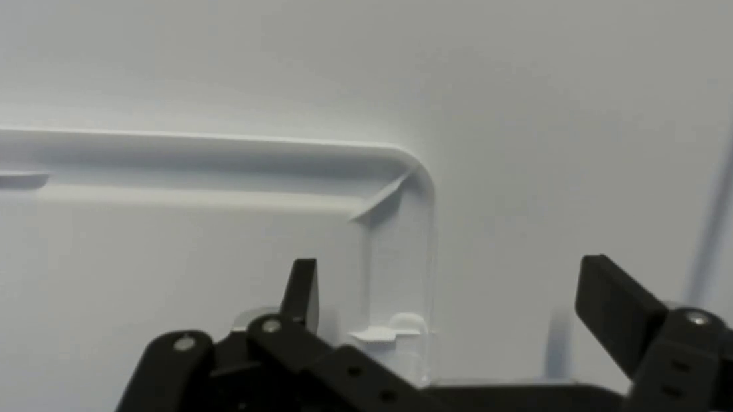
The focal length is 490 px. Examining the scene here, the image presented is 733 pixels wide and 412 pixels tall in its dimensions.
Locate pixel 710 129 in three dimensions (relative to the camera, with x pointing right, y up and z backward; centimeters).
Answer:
(11.8, 2.6, -17.0)

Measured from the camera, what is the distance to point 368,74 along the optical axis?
170 mm

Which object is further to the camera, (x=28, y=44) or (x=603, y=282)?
(x=28, y=44)

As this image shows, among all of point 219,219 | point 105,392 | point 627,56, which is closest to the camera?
point 627,56

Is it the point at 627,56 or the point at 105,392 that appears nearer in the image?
the point at 627,56

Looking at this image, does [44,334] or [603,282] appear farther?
[44,334]

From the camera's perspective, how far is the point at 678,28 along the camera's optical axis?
0.161 metres

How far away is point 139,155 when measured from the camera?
0.180 metres

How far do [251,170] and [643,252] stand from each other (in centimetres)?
15.0

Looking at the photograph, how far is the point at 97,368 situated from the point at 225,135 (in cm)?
12.0

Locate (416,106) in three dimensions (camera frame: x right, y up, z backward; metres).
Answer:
(0.018, 0.035, -0.172)

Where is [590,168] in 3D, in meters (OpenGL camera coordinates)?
(0.080, 0.014, -0.176)

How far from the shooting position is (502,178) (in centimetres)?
17.8

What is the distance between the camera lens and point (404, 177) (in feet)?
0.585

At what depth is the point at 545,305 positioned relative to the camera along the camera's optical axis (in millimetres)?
192

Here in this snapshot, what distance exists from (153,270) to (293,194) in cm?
6.6

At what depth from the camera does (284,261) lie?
189 millimetres

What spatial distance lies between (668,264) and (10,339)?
0.883ft

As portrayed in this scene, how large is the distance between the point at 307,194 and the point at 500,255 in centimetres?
7.7

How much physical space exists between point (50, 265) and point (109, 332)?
36mm

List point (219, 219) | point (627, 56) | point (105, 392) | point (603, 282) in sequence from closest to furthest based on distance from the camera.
point (603, 282) < point (627, 56) < point (219, 219) < point (105, 392)

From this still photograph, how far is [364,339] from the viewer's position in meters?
0.194

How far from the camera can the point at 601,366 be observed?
198mm
